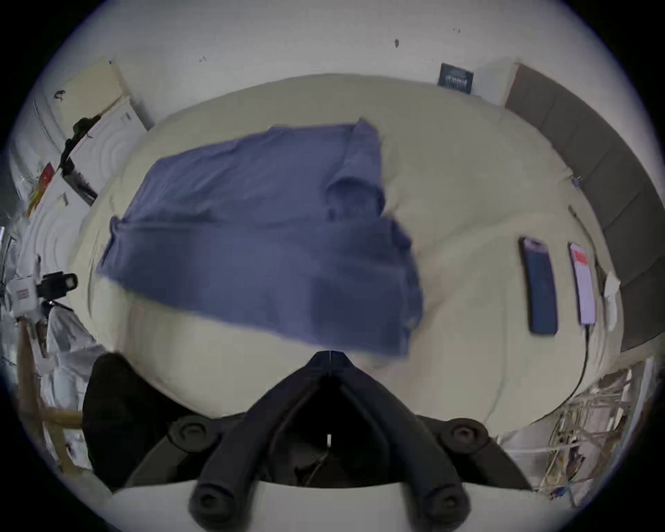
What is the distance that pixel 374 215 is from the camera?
0.222m

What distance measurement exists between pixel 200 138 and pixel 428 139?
574 millimetres

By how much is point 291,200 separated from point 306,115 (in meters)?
0.282

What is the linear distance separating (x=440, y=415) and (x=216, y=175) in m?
0.482

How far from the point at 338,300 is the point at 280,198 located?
0.164 metres

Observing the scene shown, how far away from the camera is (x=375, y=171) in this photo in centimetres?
24.5

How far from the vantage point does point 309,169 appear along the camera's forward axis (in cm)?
27.9

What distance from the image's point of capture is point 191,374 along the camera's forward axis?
0.571 ft

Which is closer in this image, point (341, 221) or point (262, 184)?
point (341, 221)

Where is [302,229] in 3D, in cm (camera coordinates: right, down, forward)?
(-3.5, -4.3, 22.8)

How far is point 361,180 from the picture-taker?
227 mm

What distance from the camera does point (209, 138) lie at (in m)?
0.381

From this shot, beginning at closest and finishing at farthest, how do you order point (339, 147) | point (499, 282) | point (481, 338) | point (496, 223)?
point (481, 338)
point (499, 282)
point (496, 223)
point (339, 147)

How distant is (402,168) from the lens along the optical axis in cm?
26.8

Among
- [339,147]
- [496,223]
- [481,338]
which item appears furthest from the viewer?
[339,147]

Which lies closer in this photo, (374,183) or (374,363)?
(374,363)

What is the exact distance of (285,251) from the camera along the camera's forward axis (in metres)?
0.217

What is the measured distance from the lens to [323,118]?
350 mm

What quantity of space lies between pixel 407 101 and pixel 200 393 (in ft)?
2.451

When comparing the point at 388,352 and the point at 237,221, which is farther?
the point at 237,221

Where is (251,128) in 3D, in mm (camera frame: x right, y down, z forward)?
(-191, -325, 365)

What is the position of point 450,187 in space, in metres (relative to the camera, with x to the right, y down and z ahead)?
(0.179, -0.119, 0.248)
